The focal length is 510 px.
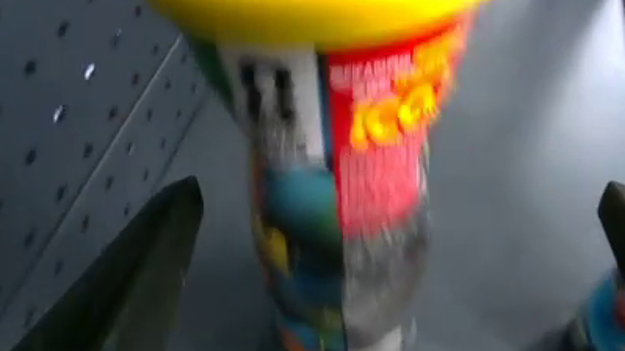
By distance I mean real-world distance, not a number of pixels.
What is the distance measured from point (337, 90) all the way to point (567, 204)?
22.9 centimetres

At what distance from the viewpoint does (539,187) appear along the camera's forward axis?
0.913ft

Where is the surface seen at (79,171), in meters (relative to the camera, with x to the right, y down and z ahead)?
(-0.110, -0.001, 0.255)

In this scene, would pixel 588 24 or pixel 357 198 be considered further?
pixel 588 24

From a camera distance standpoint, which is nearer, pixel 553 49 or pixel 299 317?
pixel 299 317

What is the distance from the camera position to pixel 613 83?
32.4 cm

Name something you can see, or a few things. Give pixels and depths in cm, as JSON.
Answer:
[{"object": "yellow-lidded can", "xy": [342, 179], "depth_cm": 10.9}]

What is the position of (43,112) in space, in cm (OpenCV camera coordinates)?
(-11.1, -2.5, 22.6)

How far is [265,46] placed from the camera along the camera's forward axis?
8.1 cm

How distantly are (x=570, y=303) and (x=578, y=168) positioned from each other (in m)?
0.088

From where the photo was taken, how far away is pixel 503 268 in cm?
25.0

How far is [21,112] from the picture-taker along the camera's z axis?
216 mm

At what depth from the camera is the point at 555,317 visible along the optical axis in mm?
230

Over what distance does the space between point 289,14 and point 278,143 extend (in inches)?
1.29

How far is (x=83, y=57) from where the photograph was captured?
0.244 m

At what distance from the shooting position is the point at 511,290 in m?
0.242

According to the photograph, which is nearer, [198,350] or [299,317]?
[299,317]
